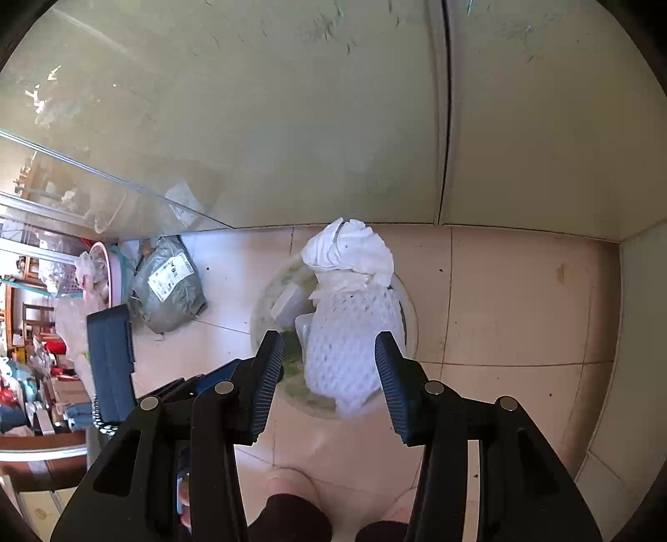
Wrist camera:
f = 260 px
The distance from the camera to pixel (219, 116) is 12.8 cm.
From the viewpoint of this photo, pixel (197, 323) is 49.0 cm away.
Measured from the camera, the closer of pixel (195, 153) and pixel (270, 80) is pixel (270, 80).
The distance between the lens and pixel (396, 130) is 13.5 cm.
